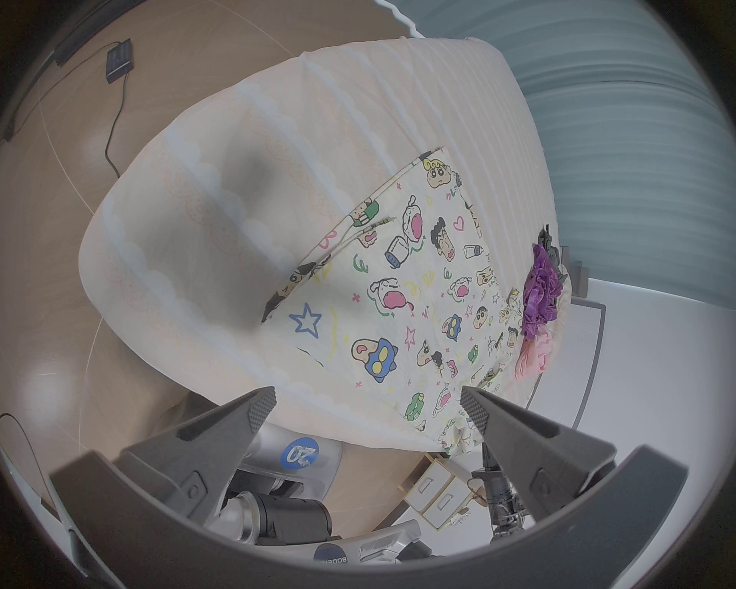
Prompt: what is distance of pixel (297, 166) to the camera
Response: 14.2 centimeters.

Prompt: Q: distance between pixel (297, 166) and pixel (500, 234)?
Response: 41.8 centimeters.

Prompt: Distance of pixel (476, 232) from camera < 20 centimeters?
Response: Nope.

